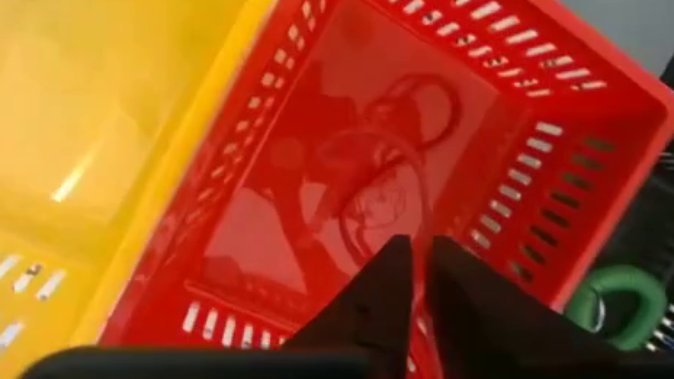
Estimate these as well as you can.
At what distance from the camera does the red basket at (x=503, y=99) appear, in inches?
7.0 in.

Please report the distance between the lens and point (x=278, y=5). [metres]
0.109 m.

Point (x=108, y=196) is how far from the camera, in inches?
6.5 in.

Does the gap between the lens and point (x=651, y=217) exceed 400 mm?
No.

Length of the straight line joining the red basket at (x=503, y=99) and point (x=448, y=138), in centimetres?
2.7 cm.

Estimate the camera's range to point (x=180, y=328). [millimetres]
166 mm.

